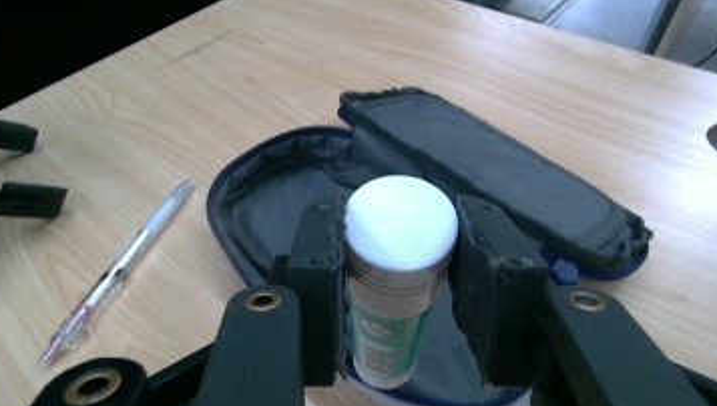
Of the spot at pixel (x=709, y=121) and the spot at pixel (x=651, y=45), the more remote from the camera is the spot at pixel (x=651, y=45).
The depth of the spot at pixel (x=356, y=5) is 20.0 inches.
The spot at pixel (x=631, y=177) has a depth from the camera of 12.1 inches.
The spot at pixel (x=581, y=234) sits 8.9 inches from the camera.
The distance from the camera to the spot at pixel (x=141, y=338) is 10.1 inches.
